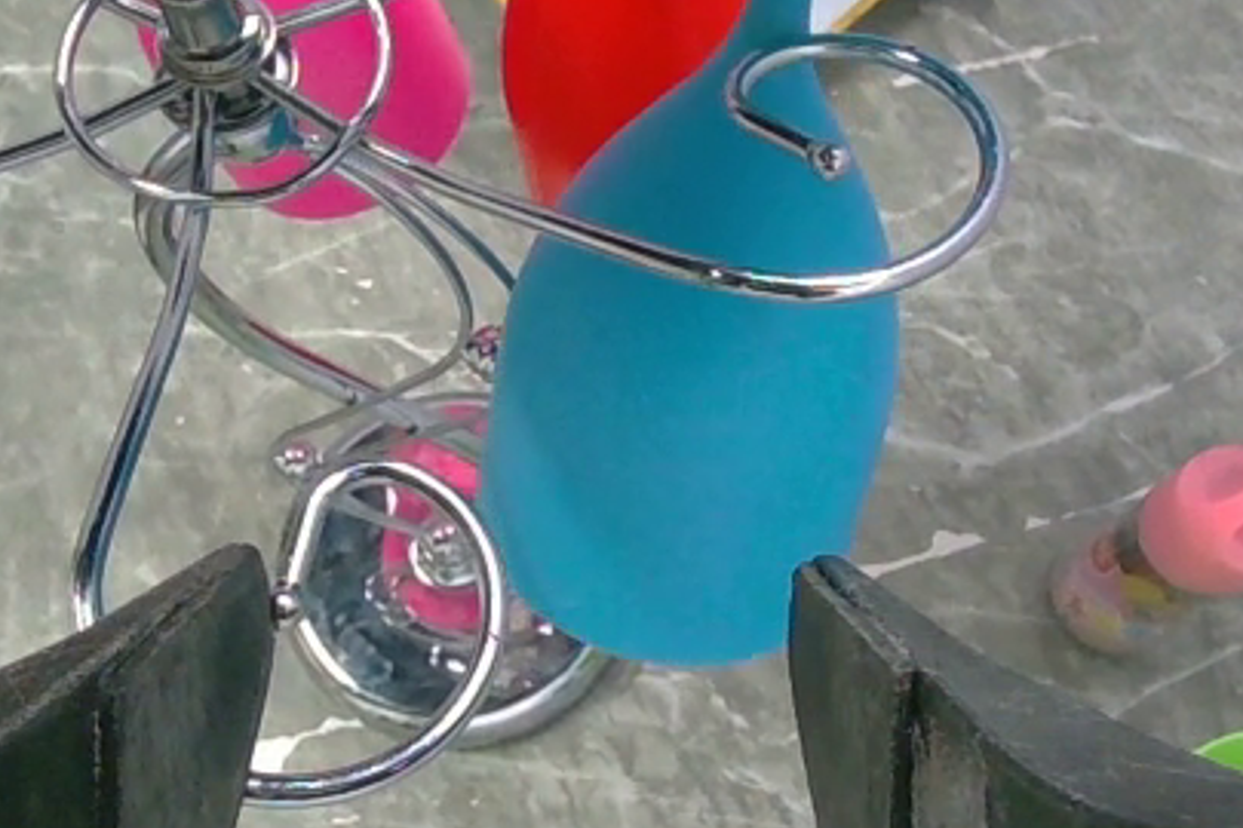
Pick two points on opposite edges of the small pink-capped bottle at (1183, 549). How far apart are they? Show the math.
True size ≈ 3.8 cm
Opposite edges: (1151, 491), (1209, 596)
Apparent size = √((1209 − 1151)² + (596 − 491)²) = 120 px
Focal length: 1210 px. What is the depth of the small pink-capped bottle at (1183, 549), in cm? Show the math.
Distance from the camera = focal length × true size / apparent size = 1210 × 3.8 / 120 = 38.3 cm
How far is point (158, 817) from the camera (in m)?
0.10
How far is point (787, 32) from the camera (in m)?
0.19
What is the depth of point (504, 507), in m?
0.24
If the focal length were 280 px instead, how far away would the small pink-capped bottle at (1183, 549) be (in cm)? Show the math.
Distance from the camera = focal length × true size / apparent size = 280 × 3.8 / 120 = 8.9 cm
